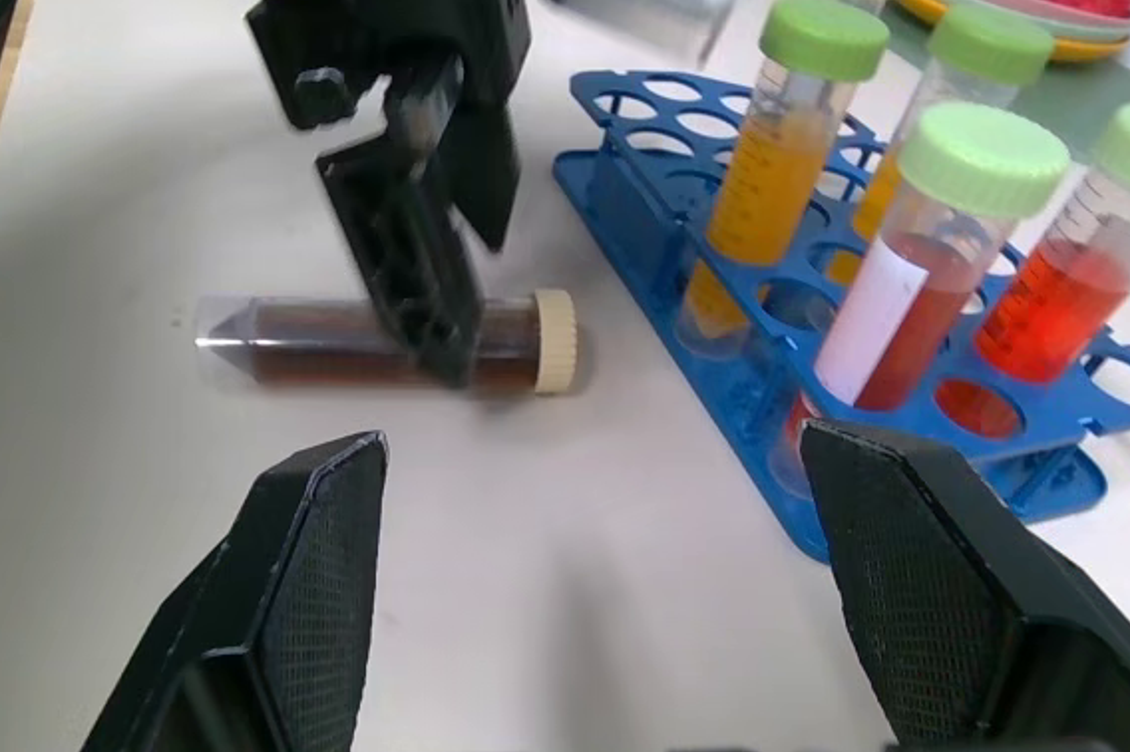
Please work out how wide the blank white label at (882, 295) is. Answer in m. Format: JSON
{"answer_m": 0.014}

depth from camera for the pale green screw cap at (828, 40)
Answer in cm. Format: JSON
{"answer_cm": 20.1}

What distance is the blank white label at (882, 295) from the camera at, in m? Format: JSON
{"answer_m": 0.186}

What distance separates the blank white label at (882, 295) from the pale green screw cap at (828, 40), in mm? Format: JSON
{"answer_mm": 70}

